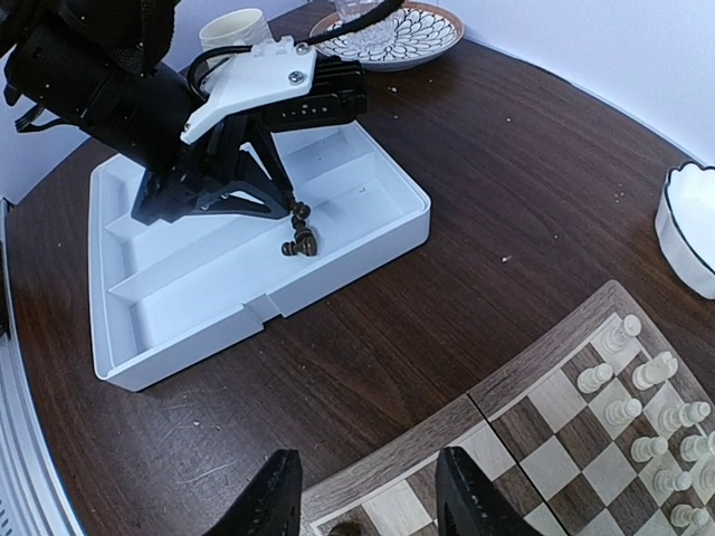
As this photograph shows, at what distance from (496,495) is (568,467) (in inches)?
6.43

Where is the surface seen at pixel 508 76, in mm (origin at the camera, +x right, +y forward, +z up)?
(183, 412, 237)

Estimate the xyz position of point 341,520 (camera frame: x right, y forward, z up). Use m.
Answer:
(-0.012, 0.183, -0.147)

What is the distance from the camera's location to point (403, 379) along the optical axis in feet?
0.813

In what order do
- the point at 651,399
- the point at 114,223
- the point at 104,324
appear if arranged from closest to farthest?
the point at 651,399 → the point at 104,324 → the point at 114,223

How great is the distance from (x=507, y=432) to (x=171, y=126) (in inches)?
10.01

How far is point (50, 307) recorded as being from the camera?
12.45 inches

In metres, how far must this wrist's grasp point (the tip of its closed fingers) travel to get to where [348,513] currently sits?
0.128

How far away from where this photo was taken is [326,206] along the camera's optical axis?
327 mm

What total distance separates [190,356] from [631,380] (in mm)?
312

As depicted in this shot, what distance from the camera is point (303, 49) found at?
16.3 centimetres

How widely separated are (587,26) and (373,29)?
0.276 m

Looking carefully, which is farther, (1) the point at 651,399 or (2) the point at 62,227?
(2) the point at 62,227

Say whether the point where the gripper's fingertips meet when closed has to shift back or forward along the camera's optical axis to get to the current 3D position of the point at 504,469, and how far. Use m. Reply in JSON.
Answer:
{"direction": "forward", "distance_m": 0.094}

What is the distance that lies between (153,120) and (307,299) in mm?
164

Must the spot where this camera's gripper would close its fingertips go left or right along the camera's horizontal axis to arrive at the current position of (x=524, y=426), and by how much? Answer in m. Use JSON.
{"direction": "right", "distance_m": 0.094}

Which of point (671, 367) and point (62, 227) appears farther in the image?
point (62, 227)

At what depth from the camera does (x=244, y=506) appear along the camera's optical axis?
0.064 meters

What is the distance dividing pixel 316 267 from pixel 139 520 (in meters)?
0.241

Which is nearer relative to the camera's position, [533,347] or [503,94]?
[533,347]

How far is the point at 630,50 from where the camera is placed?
1.057 feet

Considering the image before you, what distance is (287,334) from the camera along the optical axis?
0.900ft

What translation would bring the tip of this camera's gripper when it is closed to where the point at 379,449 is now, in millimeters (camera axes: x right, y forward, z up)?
(9, 133, -64)

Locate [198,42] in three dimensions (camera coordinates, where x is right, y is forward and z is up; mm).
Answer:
(-301, 565, 405)

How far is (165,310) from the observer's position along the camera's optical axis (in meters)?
0.293

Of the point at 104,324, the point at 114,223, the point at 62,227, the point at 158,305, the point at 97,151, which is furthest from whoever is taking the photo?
the point at 97,151

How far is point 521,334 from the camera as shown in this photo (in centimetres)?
25.3
